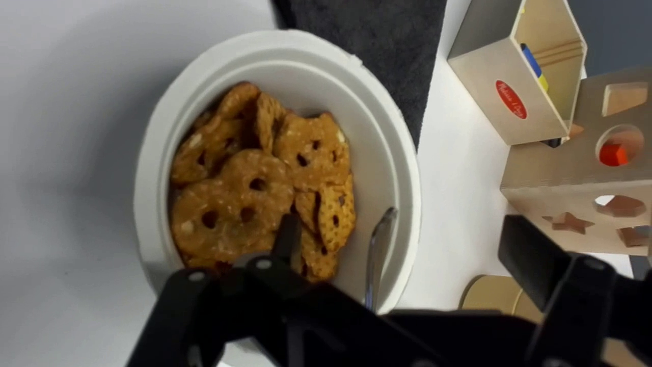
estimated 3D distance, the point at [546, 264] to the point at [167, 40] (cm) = 20.1
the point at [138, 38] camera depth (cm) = 18.7
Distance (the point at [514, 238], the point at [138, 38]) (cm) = 19.8
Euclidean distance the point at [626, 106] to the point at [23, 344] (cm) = 47.4
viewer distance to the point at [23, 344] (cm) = 15.2
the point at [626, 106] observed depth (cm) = 35.5
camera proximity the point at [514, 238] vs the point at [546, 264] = point at [546, 264]
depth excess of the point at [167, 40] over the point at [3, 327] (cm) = 4.7
